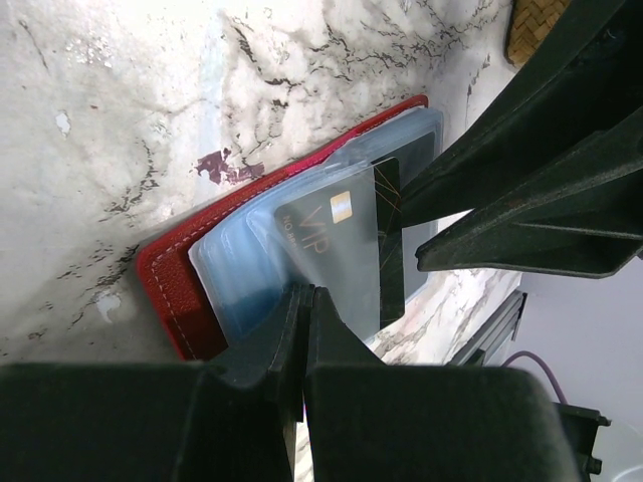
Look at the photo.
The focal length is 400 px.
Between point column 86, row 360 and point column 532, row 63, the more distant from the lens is point column 532, row 63.
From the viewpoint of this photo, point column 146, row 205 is 100 mm away.
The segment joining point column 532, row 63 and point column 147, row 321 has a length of 159 mm.
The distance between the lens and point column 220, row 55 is 105 mm.
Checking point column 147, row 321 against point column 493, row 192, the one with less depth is point column 147, row 321.
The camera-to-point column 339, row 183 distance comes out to 142 mm.
